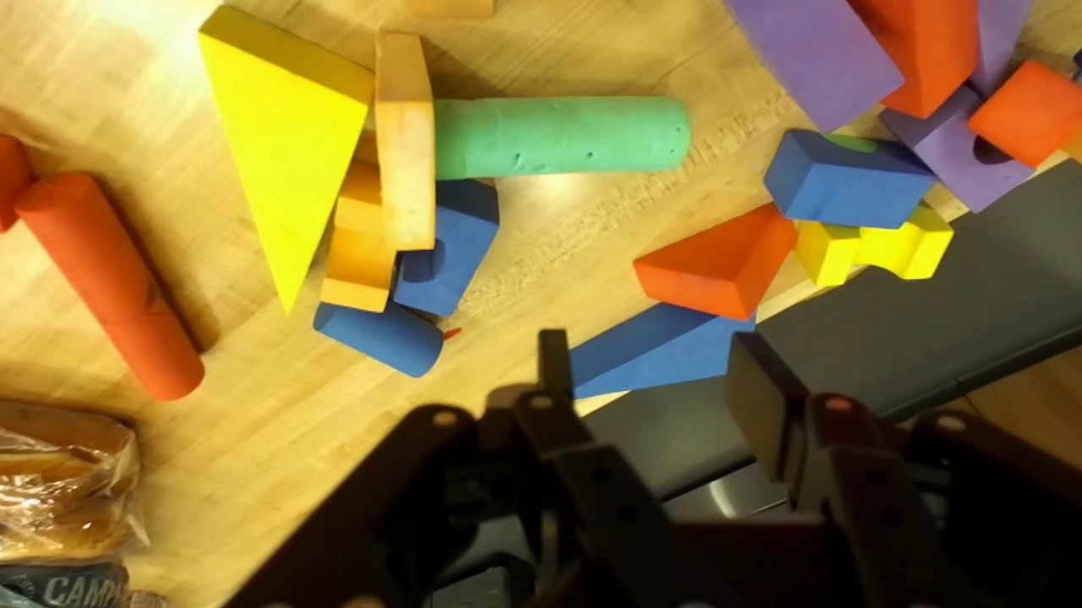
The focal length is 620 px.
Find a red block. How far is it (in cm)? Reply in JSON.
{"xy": [707, 275], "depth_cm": 37.0}
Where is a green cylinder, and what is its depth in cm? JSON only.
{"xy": [505, 138], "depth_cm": 28.6}
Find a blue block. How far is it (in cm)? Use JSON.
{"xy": [850, 180], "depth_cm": 32.9}
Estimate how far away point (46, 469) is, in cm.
40.2
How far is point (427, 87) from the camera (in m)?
0.252
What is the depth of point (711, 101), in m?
0.334
